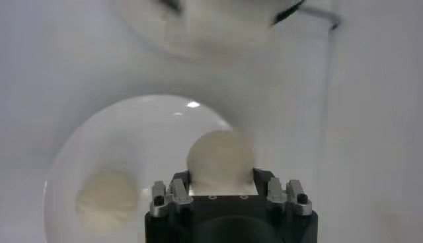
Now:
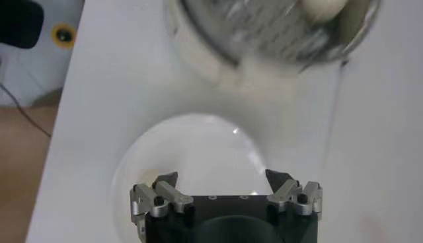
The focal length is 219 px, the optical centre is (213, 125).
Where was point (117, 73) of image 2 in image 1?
[44, 48]
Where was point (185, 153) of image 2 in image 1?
[143, 145]
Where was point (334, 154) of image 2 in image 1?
[330, 137]
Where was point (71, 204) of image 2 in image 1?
out of view
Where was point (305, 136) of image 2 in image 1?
[293, 117]
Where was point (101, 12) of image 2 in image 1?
out of view
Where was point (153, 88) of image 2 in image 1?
[96, 66]
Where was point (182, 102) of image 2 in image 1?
[135, 82]
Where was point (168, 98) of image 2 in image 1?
[117, 78]
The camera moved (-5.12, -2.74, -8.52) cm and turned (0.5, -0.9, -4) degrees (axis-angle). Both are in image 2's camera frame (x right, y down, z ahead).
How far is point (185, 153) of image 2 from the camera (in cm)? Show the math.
Same point in image 1: (143, 145)
Lens distortion: small
Without the rotation = (143, 145) rotated by (-0.5, 0.9, 4) degrees = (145, 142)
Shift in x = 145 - 185 = -40 px
Pixels from centre = 145 - 213 = -68 px
Depth = (focal length * move right - pixels from centre * move ahead) / shift = (219 * (-5.12) - (-68) * (-8.52)) / (-40) = (-1121.28 - 579.36) / (-40) = -1700.64 / (-40) = 42.5 cm
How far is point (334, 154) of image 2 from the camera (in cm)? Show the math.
Same point in image 1: (330, 137)
Lens distortion: small
Without the rotation = (330, 137) rotated by (-0.5, 0.9, 4) degrees = (333, 147)
Shift in y = 147 - 154 = -7 px, too small to triangulate
Depth by eye ~ 55.6 cm
